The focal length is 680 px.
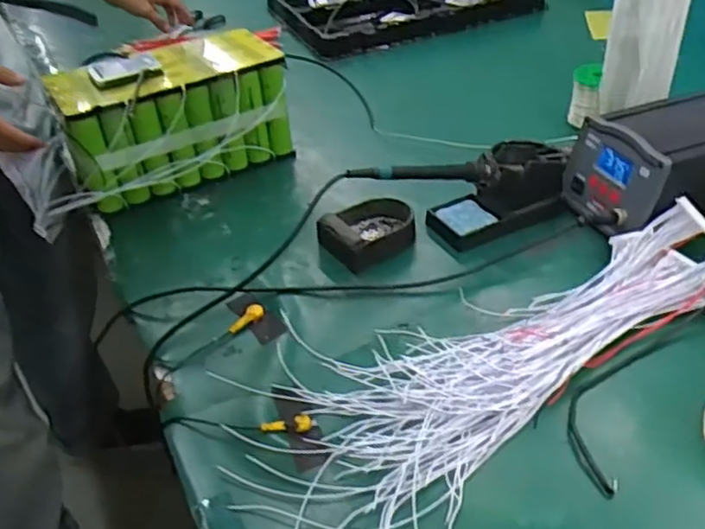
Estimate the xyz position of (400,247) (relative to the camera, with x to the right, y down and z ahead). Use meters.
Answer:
(0.054, -0.019, 0.757)

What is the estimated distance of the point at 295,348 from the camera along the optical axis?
65.0 centimetres

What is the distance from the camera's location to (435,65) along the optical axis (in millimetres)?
1149

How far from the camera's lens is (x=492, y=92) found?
1.124 meters

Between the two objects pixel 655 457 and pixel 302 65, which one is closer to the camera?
pixel 655 457

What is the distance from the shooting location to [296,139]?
0.982m

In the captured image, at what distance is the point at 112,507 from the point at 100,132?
737mm

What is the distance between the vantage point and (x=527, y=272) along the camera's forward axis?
700mm

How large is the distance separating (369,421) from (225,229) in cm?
34.4

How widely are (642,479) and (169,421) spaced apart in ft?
1.271

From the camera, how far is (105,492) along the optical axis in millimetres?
1213

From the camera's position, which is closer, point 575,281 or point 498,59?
point 575,281

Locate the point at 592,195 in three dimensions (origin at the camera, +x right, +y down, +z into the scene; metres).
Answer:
(0.265, -0.076, 0.747)

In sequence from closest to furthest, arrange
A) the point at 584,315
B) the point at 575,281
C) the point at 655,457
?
1. the point at 655,457
2. the point at 584,315
3. the point at 575,281

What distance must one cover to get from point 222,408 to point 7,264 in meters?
0.619

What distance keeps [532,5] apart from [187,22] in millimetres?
646

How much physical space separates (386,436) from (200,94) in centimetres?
50.7

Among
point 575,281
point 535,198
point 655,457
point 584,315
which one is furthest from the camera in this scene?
point 535,198

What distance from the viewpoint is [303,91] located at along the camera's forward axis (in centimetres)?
111.1

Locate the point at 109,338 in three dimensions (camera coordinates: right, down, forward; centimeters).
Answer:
(-45.4, 13.8, 126.1)

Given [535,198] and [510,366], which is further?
[535,198]

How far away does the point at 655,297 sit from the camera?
0.626m

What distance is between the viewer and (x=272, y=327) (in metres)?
0.667
